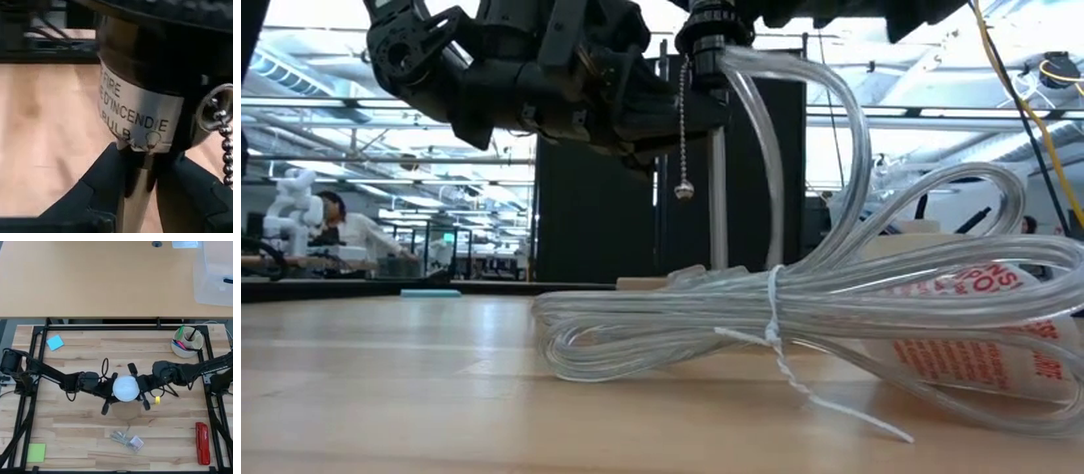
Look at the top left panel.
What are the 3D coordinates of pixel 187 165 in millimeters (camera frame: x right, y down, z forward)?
(20, 14, 84)

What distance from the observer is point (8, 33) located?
0.418 m

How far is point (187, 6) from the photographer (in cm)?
6.2

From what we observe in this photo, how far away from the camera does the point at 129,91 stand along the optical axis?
0.076 m

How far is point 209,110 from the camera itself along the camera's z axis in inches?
3.00

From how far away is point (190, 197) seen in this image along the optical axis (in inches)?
2.73

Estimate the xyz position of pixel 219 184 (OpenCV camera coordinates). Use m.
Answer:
(0.025, 0.017, 0.073)

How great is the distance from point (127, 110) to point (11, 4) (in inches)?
15.04

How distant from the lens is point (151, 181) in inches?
3.65

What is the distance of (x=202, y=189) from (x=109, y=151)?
0.035 meters

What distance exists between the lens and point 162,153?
8.9 cm

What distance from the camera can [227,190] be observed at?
6.8 centimetres

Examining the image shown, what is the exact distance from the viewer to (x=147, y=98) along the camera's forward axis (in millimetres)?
74

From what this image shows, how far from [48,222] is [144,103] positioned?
0.046 m

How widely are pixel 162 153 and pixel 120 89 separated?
22 millimetres

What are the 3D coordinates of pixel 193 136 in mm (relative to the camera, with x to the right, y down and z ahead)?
(21, 5, 80)
